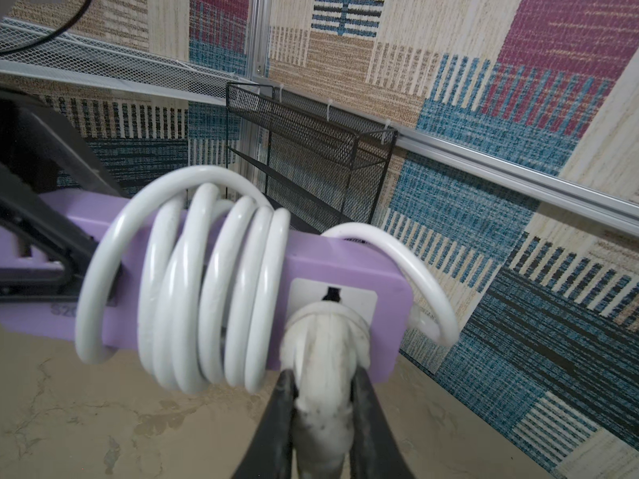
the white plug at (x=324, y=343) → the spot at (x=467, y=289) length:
47 cm
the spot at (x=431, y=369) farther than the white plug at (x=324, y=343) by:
46 cm
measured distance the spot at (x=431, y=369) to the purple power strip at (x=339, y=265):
56 cm
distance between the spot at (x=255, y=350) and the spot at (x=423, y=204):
47 cm
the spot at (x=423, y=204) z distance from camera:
50 cm
